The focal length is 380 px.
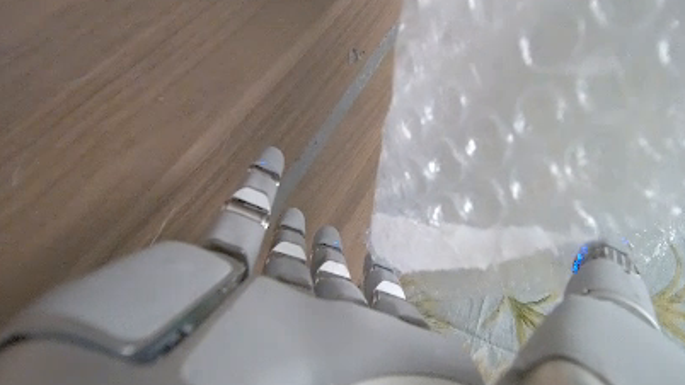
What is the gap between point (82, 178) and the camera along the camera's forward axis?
0.605ft

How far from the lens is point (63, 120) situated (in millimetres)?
172

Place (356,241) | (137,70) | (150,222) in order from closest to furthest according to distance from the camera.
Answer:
1. (137,70)
2. (150,222)
3. (356,241)

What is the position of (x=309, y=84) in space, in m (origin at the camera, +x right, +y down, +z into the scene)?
(-0.024, -0.079, 0.313)

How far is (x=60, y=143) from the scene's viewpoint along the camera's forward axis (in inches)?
6.83

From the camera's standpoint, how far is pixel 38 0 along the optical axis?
156mm

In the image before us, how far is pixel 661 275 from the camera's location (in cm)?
42.4

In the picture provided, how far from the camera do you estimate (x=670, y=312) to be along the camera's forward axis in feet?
1.322

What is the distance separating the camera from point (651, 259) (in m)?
0.434

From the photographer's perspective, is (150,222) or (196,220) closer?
(150,222)

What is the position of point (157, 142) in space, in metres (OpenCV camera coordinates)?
(-0.094, -0.023, 0.211)

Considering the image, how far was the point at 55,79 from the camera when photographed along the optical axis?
16.6cm

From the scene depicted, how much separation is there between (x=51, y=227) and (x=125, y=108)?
57 mm

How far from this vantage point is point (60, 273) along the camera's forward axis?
18.6cm

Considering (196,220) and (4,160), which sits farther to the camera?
(196,220)

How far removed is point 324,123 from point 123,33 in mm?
185

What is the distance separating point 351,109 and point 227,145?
0.546ft

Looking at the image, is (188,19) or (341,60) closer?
(188,19)

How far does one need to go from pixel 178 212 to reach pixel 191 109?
55 mm

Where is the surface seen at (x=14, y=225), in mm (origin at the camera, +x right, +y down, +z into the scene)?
(-128, 13, 166)

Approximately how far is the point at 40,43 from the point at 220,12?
0.089m

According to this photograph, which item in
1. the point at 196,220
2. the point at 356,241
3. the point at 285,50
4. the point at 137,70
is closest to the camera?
the point at 137,70

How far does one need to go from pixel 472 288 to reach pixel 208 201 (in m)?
0.370
